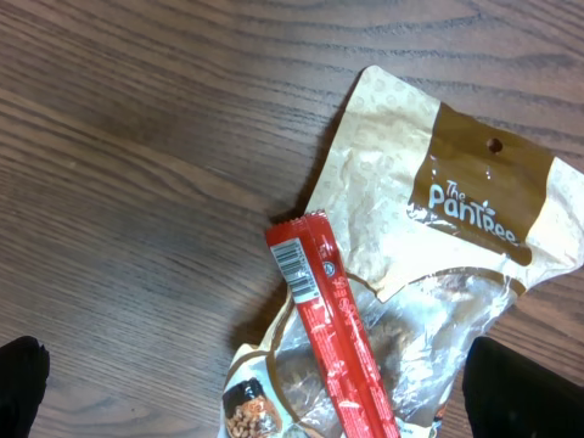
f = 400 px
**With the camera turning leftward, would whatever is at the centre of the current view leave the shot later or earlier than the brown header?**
later

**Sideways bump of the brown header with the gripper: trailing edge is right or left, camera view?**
left

